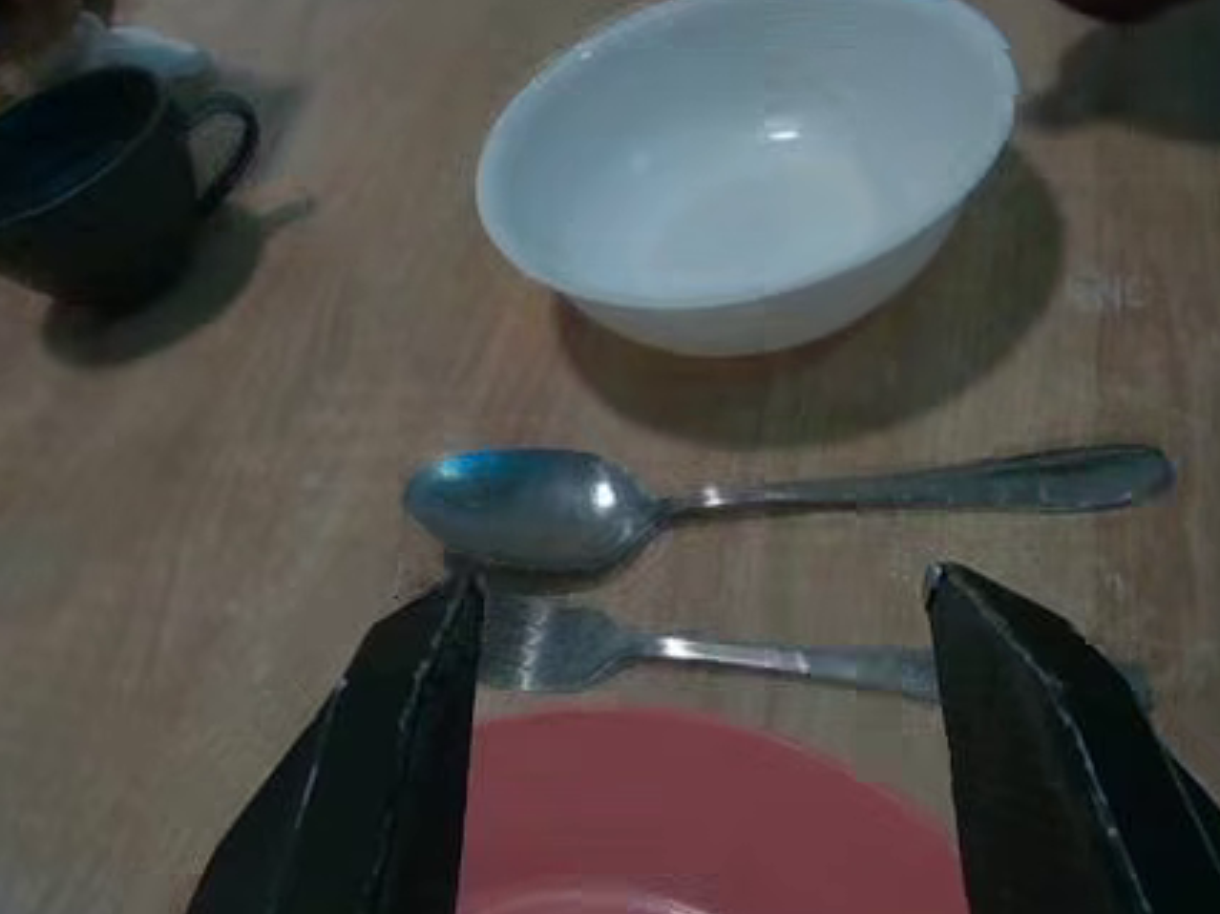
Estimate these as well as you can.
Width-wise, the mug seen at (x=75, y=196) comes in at 0.092 meters.
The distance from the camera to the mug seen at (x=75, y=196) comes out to 0.390 meters.
